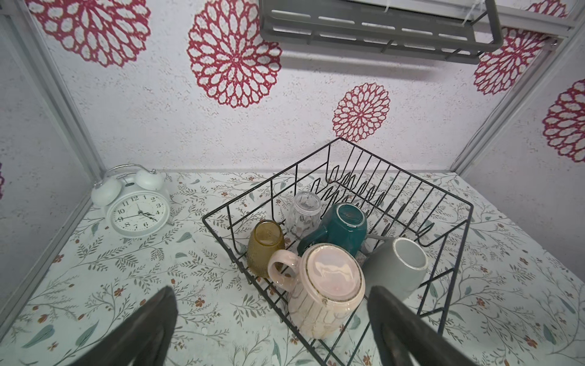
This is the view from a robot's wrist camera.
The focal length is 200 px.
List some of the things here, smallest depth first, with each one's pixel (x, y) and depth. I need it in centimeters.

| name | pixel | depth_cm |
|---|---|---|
| pink mug | [328, 284] | 24.5 |
| light gray mug | [399, 265] | 29.5 |
| teal mug | [344, 225] | 32.1 |
| amber glass cup | [267, 237] | 33.5 |
| white alarm clock | [136, 204] | 35.6 |
| clear glass | [303, 217] | 38.4 |
| black wire dish rack | [395, 201] | 57.2 |

